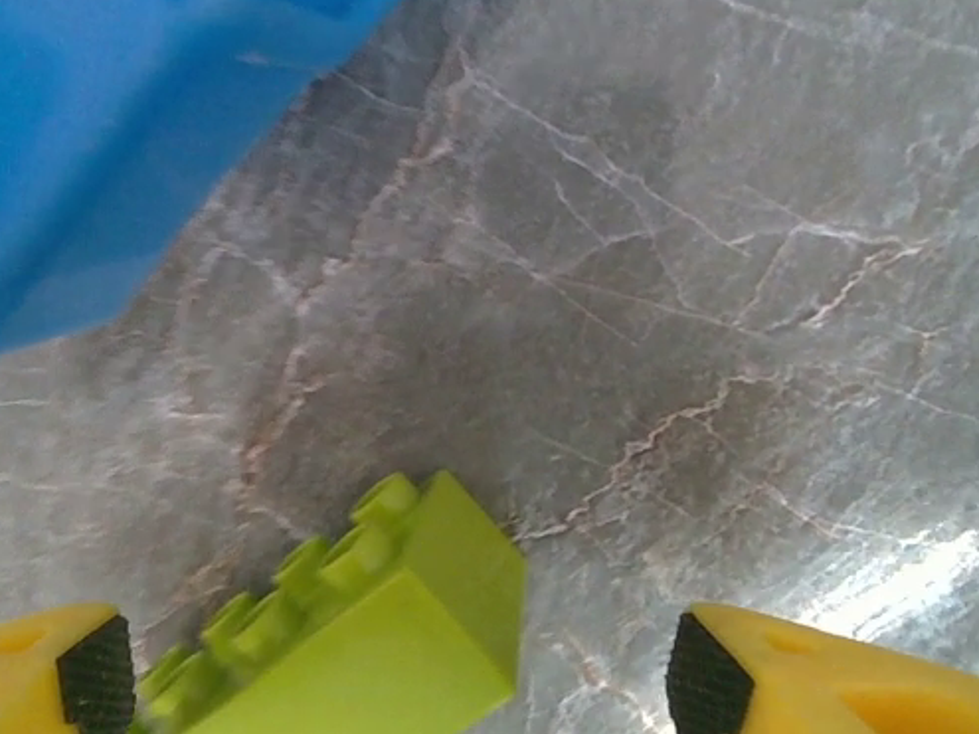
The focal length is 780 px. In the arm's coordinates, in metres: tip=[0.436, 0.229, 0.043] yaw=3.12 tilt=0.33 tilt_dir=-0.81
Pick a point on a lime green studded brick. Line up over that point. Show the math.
Lime green studded brick: at (321, 685)
Spot straight below the gripper: (400, 638)
Offset right in the image ≈ -0.008 m
Offset up in the image ≈ -0.003 m
Image right, in the arm's axes = (cos(yaw), sin(yaw)) = (cos(3.12), sin(3.12)) = (-1.000, 0.022)
Image up, in the arm's axes = (-sin(yaw), cos(yaw)) = (-0.022, -1.000)
Move = offset right × image right + offset up × image up = -0.008 × (-1.000, 0.022) + (-0.003) × (-0.022, -1.000) = (0.008, 0.003) m
Target = tip + move = (0.436, 0.229) + (0.008, 0.003) = (0.444, 0.232) m
Length of the move = √(0.008² + 0.003²) = 0.009 m
Lined up to begin with (within 0.02 m)? 0.009 < 0.02, so yes
